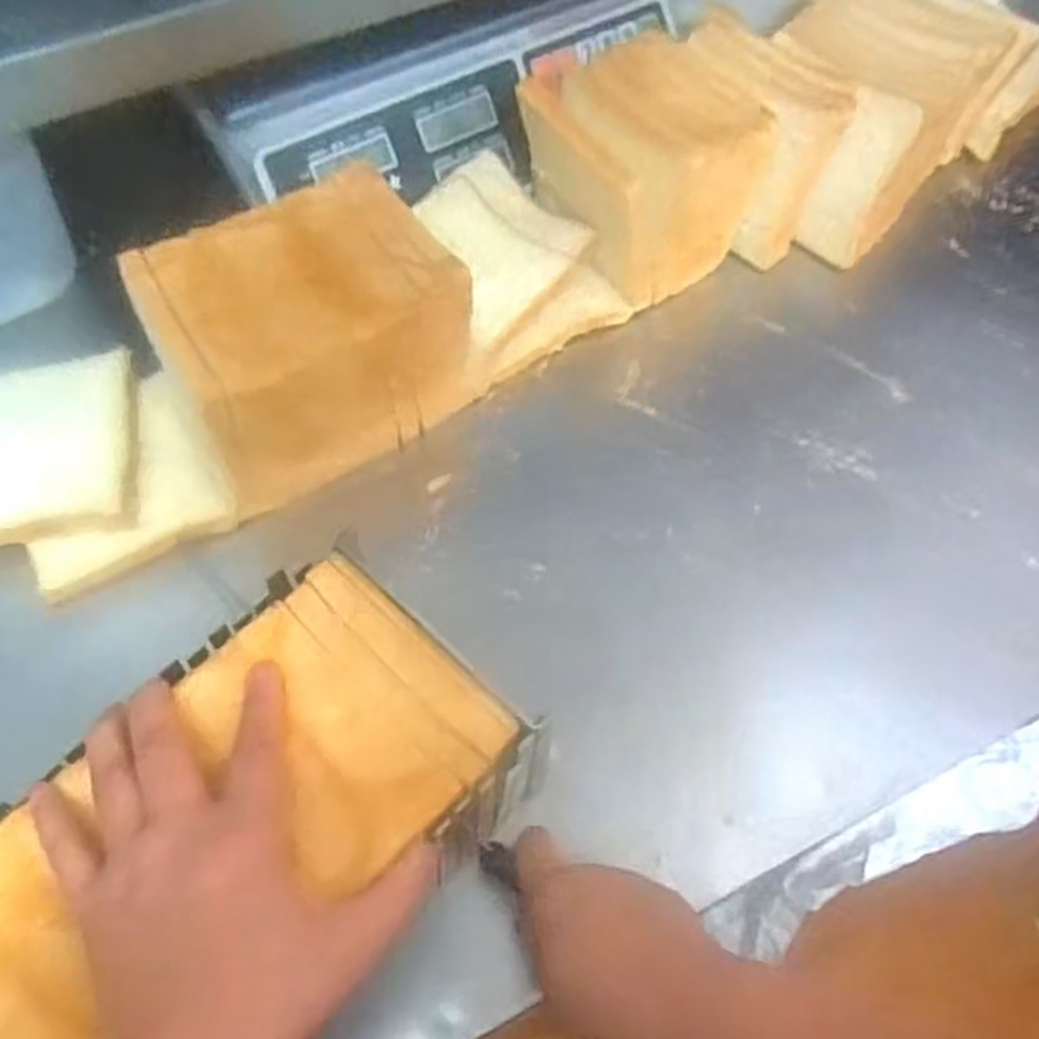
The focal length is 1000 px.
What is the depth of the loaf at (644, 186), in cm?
66.9
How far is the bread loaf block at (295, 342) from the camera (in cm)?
58.8
